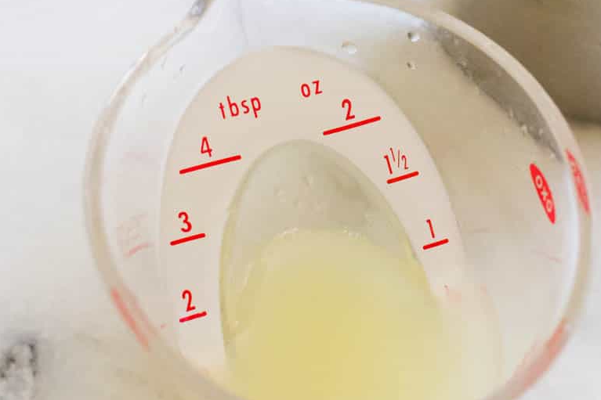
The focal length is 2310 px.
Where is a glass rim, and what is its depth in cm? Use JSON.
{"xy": [224, 394], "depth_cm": 25.2}
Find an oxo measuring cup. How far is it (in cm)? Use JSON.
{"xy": [344, 168], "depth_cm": 30.3}
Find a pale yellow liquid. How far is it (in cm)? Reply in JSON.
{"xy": [352, 378], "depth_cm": 28.4}
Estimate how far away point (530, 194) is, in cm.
29.0
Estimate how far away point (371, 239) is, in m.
0.303
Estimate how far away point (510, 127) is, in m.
0.291
